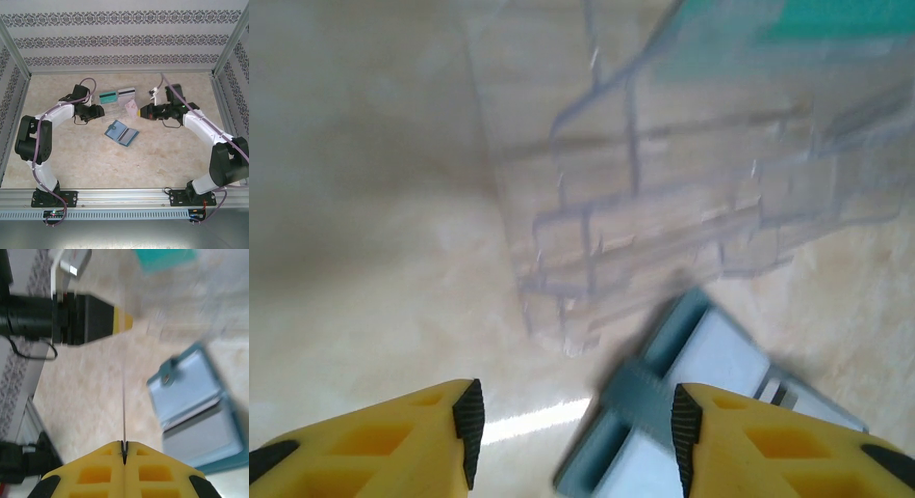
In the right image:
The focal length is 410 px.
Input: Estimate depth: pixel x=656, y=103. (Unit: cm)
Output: 16.3 cm
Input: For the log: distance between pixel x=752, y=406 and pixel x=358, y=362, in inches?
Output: 4.3 in
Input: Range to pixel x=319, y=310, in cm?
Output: 11.7 cm
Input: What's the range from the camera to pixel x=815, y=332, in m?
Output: 0.243 m
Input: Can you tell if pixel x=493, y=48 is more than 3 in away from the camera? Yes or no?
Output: yes
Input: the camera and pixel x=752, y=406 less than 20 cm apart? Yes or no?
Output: yes
